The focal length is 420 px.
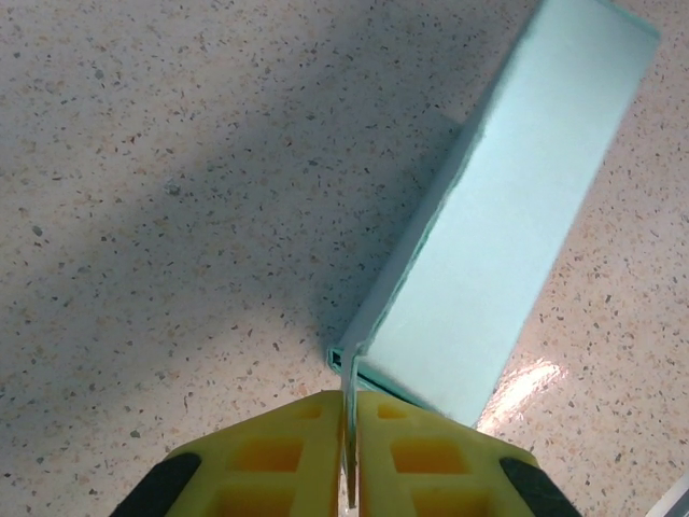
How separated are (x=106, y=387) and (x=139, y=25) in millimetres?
186

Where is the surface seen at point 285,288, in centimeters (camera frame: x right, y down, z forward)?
(-2.9, 1.5, 21.0)

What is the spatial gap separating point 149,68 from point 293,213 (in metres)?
0.11

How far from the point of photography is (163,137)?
21.3cm

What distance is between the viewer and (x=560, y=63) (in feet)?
0.43

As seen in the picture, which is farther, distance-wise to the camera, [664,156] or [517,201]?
[664,156]

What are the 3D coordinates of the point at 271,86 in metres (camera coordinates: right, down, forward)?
(-0.040, -0.093, 0.228)

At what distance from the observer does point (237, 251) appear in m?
0.21

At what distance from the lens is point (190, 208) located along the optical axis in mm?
209

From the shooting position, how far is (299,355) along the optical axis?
0.21 metres

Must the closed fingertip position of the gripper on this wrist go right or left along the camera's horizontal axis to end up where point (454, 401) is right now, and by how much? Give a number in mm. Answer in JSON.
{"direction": "right", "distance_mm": 27}

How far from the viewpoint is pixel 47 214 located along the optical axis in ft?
0.65

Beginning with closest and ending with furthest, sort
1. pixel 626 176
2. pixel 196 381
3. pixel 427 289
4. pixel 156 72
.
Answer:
pixel 427 289 < pixel 196 381 < pixel 156 72 < pixel 626 176

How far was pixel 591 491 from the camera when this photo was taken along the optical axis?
0.22 meters

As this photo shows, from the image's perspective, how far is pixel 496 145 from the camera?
12.3 centimetres

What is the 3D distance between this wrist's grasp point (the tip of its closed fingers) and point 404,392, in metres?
0.02

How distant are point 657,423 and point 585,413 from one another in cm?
4.5

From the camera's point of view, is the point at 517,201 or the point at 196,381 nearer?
the point at 517,201

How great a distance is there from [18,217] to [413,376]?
0.20m

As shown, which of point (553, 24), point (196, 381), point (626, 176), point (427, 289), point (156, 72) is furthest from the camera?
point (626, 176)

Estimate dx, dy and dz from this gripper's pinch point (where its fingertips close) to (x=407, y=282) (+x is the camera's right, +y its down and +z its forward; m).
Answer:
(0.015, -0.028, 0.018)

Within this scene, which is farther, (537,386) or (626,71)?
(537,386)

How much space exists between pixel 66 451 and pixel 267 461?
0.16m

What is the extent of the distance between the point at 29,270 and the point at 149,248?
0.05 m

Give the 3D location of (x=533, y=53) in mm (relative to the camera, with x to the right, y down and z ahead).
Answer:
(60, -64, 131)

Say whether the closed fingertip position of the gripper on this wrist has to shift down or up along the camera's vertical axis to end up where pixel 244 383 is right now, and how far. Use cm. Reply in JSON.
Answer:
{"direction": "down", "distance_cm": 2.6}

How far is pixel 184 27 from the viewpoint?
226 mm
